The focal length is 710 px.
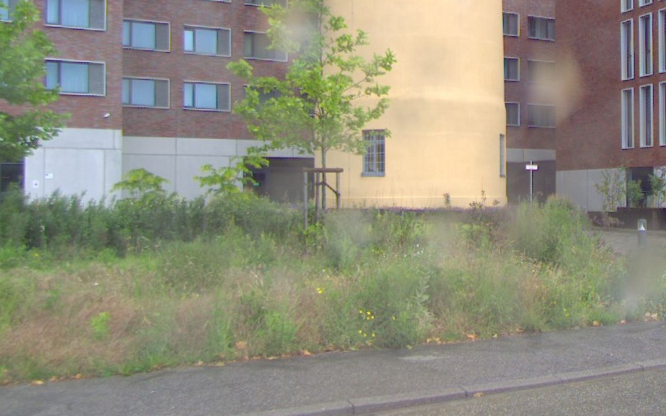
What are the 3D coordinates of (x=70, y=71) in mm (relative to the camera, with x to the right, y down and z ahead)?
(-12131, -6212, 36002)

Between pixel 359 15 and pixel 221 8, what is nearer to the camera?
pixel 359 15

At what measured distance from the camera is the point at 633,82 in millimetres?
33511

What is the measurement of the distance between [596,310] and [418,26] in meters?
22.5

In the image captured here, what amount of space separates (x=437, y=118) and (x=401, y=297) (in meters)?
22.3

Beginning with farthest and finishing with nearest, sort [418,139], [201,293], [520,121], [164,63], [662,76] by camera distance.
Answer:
[520,121], [164,63], [662,76], [418,139], [201,293]

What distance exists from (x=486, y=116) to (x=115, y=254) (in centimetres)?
2103

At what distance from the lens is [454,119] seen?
29656 millimetres

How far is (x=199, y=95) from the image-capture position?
138ft

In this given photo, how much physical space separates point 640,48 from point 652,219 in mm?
11994

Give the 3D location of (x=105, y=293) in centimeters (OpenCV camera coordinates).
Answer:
(-236, 86, 817)

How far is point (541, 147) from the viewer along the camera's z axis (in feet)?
160

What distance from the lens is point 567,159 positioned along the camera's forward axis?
127 feet

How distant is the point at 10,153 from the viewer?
1413cm

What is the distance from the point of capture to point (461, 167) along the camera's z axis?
29.9 metres

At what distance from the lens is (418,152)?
96.6ft

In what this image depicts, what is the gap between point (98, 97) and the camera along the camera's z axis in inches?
1422

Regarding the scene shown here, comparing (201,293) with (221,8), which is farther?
(221,8)

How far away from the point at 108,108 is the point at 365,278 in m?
30.3

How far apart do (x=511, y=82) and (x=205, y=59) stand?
20.3m

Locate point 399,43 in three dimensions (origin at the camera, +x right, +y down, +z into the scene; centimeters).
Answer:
(282, -662, 2951)

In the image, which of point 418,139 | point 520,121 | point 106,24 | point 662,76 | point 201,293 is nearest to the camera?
point 201,293

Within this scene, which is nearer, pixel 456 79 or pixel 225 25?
pixel 456 79
